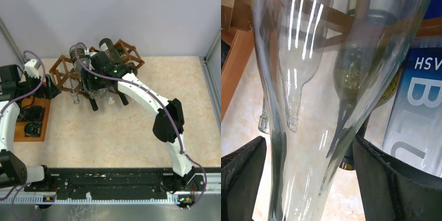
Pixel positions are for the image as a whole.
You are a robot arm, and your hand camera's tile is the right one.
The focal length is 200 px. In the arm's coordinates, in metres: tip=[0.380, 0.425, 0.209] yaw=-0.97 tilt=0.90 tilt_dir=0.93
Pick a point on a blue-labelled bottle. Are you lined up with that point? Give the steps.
Blue-labelled bottle: at (437, 106)
Spot straight below the gripper: (355, 121)
Gap right in the image ~ 0.085 m
Gap up in the image ~ 0.025 m
Image right, in the arm's axes = (cos(yaw), sin(yaw)) = (cos(-0.97), sin(-0.97)) = (0.565, -0.825)
Image up, in the arm's axes = (-sin(yaw), cos(yaw)) = (0.825, 0.565)
Move = gap right * image right + gap up * image up = 0.085 * (0.565, -0.825) + 0.025 * (0.825, 0.565) = (0.069, -0.056) m
New position = tip + move = (0.380, 0.425) + (0.069, -0.056) = (0.449, 0.369) m
Length of the move = sqrt(0.069**2 + (-0.056)**2) = 0.089 m
Lined up (within 0.02 m)? 0.089 >= 0.02, so no
